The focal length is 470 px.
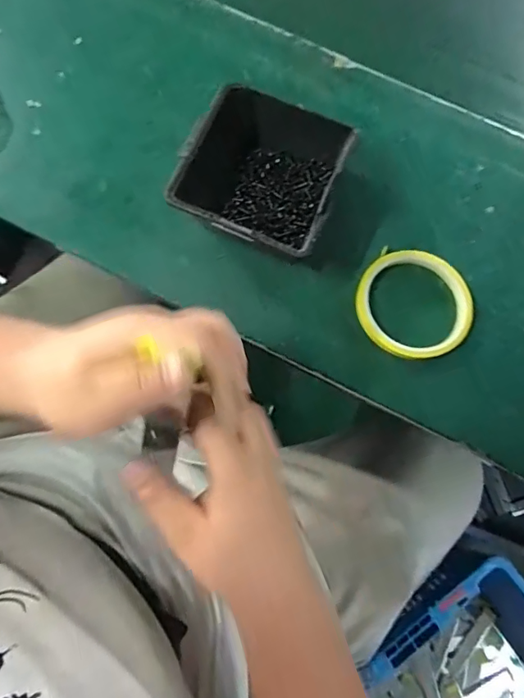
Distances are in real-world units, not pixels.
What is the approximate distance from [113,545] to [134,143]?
34.2 centimetres

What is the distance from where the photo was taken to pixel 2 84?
44.4cm

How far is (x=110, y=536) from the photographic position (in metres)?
0.36

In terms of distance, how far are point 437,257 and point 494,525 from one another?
2.915 ft

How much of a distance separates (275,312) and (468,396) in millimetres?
173

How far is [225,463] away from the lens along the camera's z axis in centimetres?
30.0

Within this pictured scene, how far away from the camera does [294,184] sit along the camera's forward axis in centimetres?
40.3

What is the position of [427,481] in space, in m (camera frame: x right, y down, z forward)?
(0.194, 0.154, 0.548)

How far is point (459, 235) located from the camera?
1.336 ft

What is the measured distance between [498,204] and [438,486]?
328 millimetres

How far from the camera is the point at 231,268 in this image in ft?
1.31

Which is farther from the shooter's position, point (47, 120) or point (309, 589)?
point (47, 120)

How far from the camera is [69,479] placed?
383 millimetres

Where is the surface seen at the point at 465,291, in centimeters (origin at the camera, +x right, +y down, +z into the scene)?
(16.8, -4.7, 37.8)

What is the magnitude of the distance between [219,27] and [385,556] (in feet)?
1.76

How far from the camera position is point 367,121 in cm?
42.7

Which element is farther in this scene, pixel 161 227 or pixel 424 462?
pixel 424 462

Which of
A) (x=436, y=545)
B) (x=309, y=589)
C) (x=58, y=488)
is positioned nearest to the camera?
(x=309, y=589)

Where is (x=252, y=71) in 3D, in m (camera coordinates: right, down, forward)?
(-0.009, -0.262, 0.432)

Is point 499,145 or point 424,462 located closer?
point 499,145

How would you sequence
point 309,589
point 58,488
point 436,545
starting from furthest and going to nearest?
point 436,545, point 58,488, point 309,589

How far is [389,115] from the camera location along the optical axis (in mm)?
428

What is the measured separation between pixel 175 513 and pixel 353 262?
0.24 metres
